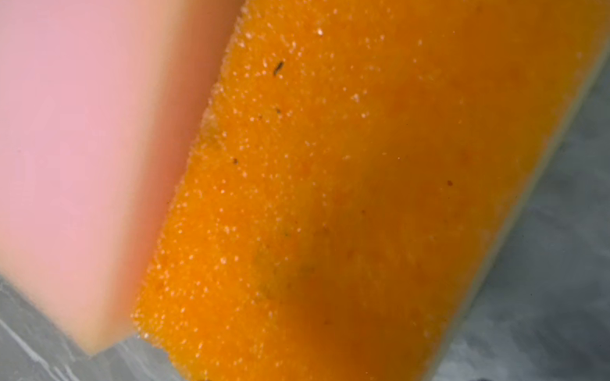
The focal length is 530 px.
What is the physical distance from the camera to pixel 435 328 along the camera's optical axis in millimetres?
101

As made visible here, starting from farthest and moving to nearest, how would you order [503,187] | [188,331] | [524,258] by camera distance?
[188,331] > [524,258] > [503,187]

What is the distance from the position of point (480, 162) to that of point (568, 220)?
0.028 m

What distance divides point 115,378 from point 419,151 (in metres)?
0.132

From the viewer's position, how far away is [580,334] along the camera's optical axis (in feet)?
0.350

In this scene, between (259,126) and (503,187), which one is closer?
(503,187)

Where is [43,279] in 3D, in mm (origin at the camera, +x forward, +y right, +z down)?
(145, -67, 20)

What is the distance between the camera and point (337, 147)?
0.106 metres

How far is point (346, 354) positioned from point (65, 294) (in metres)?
0.074

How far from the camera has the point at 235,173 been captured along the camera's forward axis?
0.396 feet

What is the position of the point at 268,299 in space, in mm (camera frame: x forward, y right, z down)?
(121, -8, 21)

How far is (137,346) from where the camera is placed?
0.575 feet

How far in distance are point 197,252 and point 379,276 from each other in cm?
4.6

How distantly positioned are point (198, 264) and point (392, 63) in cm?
6.5

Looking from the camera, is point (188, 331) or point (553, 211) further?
point (188, 331)

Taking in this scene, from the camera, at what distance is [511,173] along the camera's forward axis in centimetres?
8.8

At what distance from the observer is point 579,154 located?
3.98 inches

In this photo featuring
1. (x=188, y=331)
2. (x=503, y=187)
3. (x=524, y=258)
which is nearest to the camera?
(x=503, y=187)

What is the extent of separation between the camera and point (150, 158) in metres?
0.125

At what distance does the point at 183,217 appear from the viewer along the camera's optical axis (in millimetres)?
130

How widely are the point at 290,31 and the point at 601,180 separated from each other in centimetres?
6.8

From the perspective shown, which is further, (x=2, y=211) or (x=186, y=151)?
(x=2, y=211)

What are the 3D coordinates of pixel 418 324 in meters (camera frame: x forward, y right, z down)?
(0.103, 0.022, 0.023)
